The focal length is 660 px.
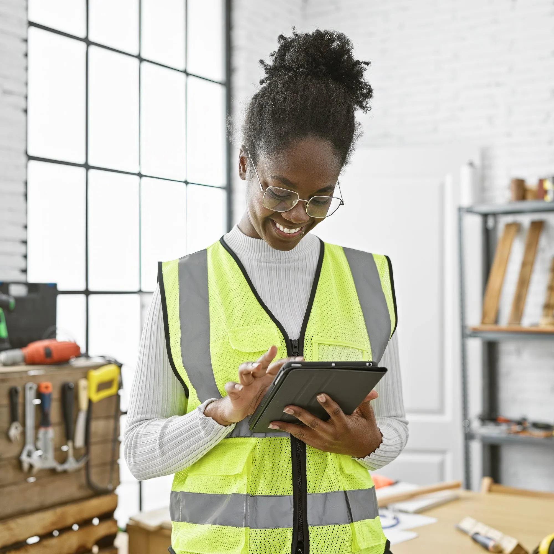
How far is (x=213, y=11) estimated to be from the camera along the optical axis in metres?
4.30

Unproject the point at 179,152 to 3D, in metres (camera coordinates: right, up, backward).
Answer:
(-0.60, 0.76, -4.05)

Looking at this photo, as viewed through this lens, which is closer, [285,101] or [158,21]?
[285,101]

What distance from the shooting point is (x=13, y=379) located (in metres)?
2.08

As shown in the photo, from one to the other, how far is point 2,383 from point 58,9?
206 centimetres

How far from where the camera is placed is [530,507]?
236cm

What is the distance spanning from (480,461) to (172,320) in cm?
345

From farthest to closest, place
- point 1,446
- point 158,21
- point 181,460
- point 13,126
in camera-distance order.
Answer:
point 158,21
point 13,126
point 1,446
point 181,460

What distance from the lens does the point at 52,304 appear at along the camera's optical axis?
8.38 ft

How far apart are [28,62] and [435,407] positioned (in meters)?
3.02

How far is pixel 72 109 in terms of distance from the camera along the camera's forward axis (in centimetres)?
331

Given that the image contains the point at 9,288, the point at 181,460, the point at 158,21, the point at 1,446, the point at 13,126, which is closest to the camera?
the point at 181,460

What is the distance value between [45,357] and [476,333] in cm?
265

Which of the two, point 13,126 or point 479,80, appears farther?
point 479,80

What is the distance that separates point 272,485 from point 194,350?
0.92ft

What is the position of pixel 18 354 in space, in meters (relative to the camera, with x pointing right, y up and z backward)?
(-0.86, -0.26, -2.21)

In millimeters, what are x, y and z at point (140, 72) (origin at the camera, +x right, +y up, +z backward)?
(-776, 1166, -3764)

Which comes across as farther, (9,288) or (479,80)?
(479,80)

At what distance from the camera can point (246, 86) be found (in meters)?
4.36

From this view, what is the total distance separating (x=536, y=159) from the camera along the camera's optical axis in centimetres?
414

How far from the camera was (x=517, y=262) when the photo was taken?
4.15m

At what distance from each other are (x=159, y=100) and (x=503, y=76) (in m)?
2.17

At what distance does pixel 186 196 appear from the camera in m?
4.11
